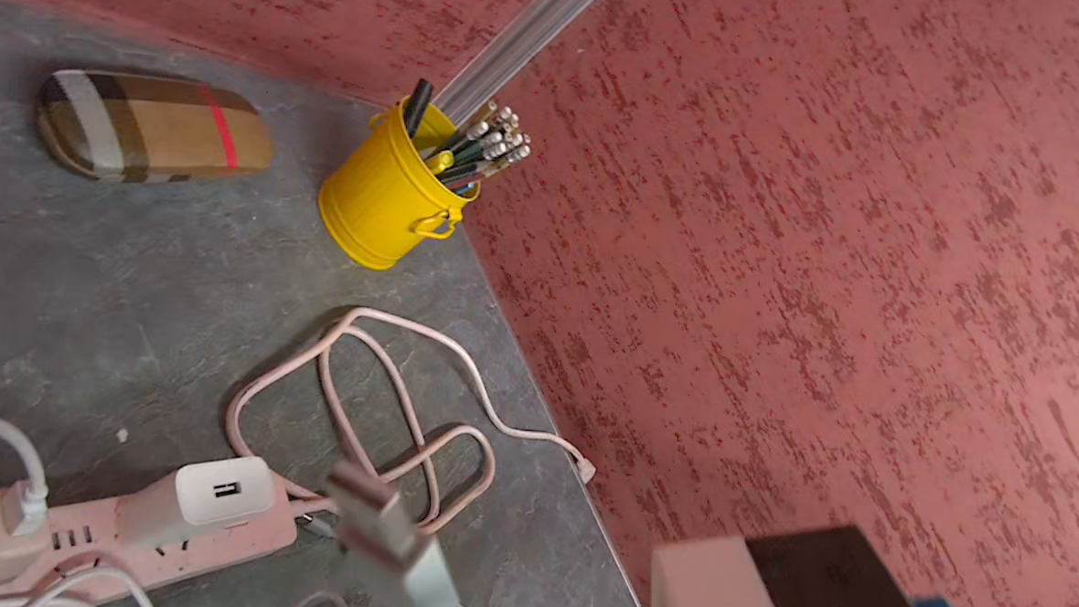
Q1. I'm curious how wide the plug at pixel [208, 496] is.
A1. I'd estimate 3.0cm.

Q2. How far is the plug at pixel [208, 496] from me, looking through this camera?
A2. It's roughly 28.2cm from the lens.

